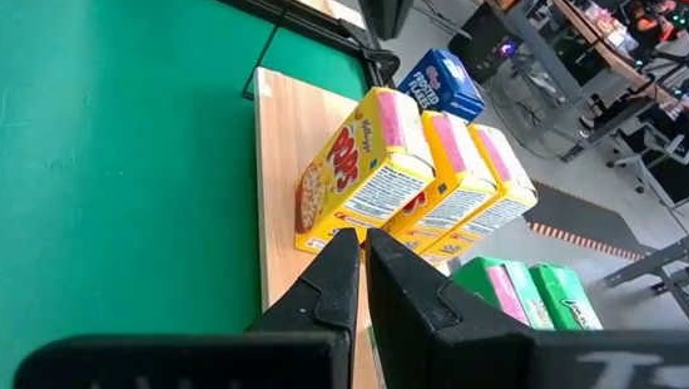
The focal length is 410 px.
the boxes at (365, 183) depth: 267 millimetres.
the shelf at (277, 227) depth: 329 millimetres.
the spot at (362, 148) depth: 277 millimetres.
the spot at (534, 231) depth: 2384 millimetres.
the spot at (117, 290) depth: 277 millimetres.
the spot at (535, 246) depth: 2291 millimetres.
